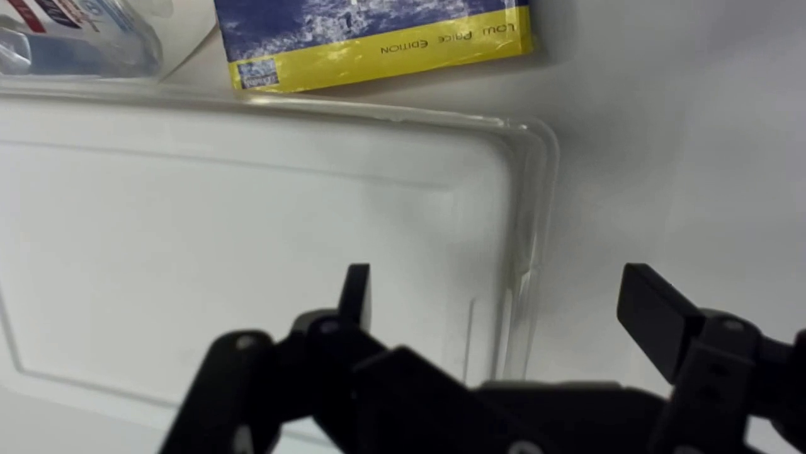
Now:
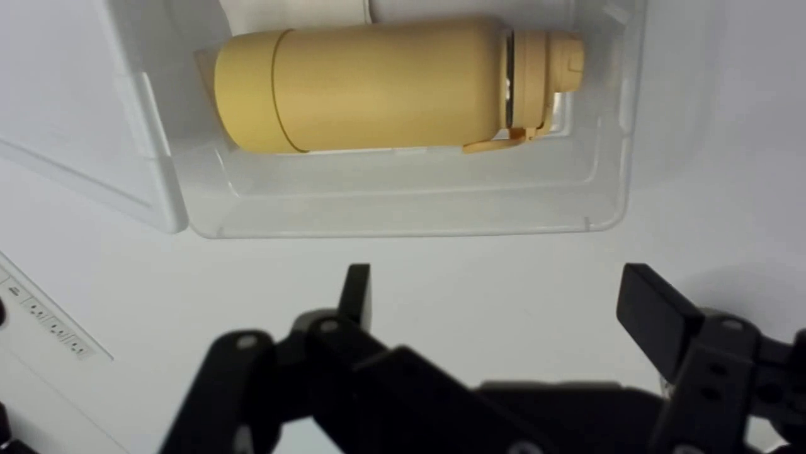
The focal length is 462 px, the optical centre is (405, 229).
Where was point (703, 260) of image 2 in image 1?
out of view
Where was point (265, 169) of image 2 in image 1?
hidden
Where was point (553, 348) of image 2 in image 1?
out of view
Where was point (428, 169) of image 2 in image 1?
hidden
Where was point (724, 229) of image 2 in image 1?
out of view
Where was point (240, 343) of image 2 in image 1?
on the gripper
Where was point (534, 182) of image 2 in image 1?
hidden
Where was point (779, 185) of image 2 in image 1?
hidden
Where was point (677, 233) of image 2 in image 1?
out of view
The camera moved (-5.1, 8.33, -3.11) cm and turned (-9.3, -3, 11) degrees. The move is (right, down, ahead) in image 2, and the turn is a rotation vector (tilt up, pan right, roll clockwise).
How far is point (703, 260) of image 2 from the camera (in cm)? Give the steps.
Match in image 1: out of view, so can't triangulate
Depth ≈ 40.3 cm
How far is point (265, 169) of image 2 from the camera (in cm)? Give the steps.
Match in image 1: hidden, so can't triangulate
Depth ≈ 42.1 cm
